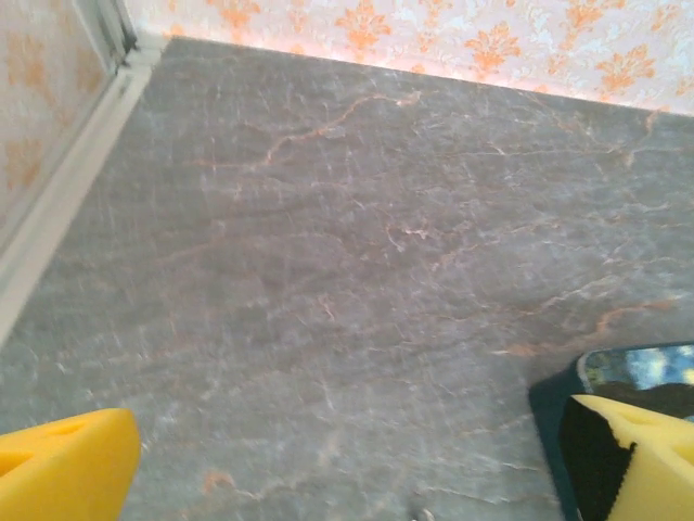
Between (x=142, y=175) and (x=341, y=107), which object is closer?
(x=142, y=175)

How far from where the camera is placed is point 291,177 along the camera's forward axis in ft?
1.302

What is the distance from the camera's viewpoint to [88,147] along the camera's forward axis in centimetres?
40.9

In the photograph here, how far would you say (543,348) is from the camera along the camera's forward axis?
0.332 metres

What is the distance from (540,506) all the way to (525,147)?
326 mm

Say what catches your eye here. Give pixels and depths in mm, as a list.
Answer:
- box [618, 364]: 251 mm

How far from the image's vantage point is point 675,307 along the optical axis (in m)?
0.358

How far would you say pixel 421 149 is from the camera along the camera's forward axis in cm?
42.5

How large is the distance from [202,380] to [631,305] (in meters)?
0.351

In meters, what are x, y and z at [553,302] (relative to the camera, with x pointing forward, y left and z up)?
(0.352, -0.176, -0.034)

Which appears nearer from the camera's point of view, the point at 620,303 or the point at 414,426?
the point at 414,426

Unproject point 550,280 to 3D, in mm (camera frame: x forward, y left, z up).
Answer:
(362, -178, -16)

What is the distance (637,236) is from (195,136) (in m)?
0.428

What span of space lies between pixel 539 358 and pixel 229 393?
235mm

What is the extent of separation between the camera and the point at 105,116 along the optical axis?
0.432m

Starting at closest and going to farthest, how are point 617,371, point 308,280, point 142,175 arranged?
point 617,371, point 308,280, point 142,175

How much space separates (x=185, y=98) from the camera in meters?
0.438

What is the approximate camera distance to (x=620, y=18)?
412 millimetres
